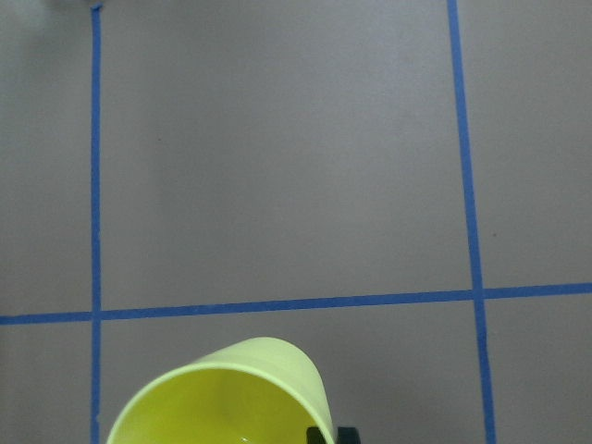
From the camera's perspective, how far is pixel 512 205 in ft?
1.407

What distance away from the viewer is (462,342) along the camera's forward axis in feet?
1.367

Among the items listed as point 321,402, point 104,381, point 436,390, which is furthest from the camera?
point 104,381

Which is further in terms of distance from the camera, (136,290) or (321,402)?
(136,290)

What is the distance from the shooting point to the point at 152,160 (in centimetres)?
46.8

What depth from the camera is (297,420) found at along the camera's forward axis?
204mm

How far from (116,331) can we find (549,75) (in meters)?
0.526

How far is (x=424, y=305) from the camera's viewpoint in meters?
0.424

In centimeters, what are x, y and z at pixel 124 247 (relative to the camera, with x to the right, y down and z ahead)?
(-18.5, 2.9, 45.8)

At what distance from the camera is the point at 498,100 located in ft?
1.454

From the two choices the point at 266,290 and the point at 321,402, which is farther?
the point at 266,290

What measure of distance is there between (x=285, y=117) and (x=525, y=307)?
12.23 inches

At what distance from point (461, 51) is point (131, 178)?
14.96 inches

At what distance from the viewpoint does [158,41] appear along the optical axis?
48.5cm

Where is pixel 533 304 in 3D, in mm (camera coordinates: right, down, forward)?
(231, 82, 416)

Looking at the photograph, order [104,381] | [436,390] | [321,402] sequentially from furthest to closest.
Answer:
[104,381]
[436,390]
[321,402]

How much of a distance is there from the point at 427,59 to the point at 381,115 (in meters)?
0.078

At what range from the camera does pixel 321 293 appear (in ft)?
1.425

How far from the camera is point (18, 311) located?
0.460 metres

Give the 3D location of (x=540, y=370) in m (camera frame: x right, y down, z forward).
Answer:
(0.234, 0.144, 0.407)

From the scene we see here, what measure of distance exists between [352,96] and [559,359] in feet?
1.087

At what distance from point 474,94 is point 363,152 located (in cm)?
13.0

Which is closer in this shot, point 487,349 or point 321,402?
point 321,402
